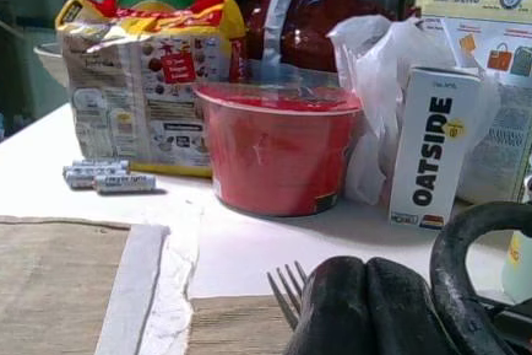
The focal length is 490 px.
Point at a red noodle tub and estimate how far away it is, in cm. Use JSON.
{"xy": [277, 139], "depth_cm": 35.3}
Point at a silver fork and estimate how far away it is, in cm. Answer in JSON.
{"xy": [288, 300], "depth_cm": 28.0}
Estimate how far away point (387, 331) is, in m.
0.070
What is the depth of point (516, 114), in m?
0.383
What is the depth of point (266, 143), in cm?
35.5
